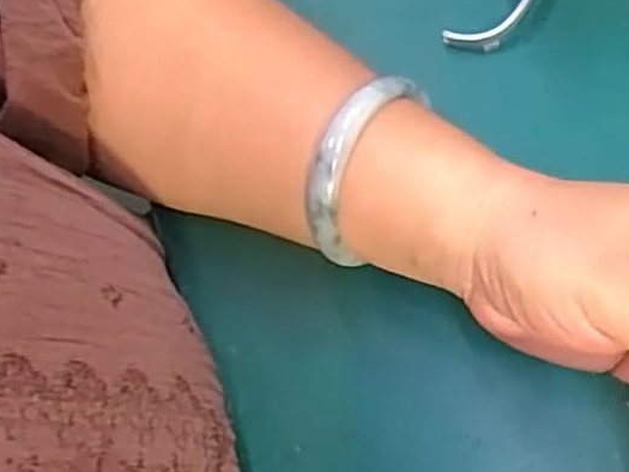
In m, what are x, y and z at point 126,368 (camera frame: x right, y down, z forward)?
(-0.048, 0.036, 0.225)

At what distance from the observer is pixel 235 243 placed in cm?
32.4

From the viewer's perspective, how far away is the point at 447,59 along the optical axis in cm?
34.2

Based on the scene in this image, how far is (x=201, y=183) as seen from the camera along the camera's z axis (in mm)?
294

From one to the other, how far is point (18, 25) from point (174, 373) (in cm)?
11.2

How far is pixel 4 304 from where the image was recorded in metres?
0.205

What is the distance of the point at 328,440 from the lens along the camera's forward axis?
29.6 cm

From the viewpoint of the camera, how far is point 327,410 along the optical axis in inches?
11.79

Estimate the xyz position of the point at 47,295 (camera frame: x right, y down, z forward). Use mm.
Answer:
(-65, 15, 216)

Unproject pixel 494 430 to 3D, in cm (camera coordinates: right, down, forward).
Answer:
(6.7, 7.3, 28.2)

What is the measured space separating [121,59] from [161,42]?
0.048 feet

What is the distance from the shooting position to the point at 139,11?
0.912 ft

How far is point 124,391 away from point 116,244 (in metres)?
0.051

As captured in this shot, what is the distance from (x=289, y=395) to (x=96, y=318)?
103 mm

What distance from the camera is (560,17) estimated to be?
33.7cm

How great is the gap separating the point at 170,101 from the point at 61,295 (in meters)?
0.088

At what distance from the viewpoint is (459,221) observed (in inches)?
9.13
